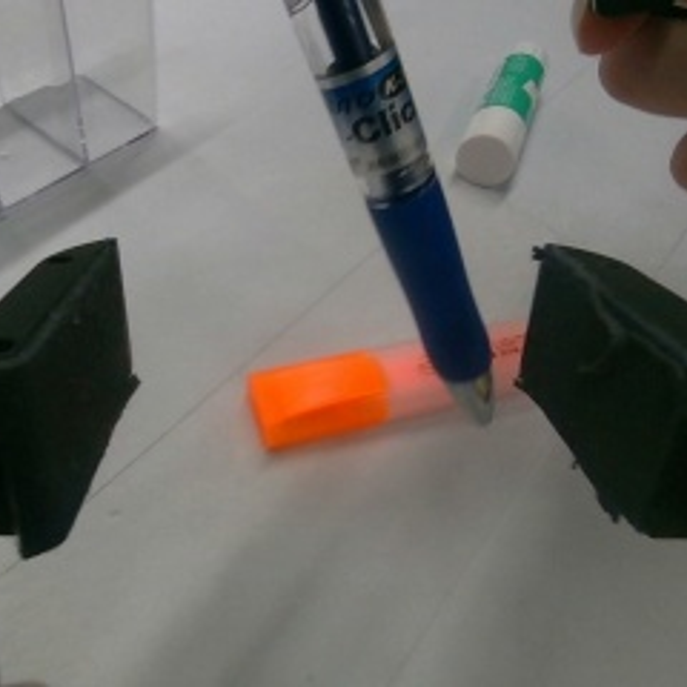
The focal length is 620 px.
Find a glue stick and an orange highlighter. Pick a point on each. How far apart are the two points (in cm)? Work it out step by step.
Glue stick: pixel (490, 150), depth ≈ 26.9 cm
Orange highlighter: pixel (339, 393), depth ≈ 19.0 cm
Gap across the image ≈ 12.3 cm
Depth gap = 26.9 - 19.0 = 7.9 cm
Straight-line distance = √(gap across the image² + depth gap²) = √(12.3² + 7.9²) = 14.6 cm
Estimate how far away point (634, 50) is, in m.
0.131
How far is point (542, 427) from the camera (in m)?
0.209
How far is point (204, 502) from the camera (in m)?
0.181
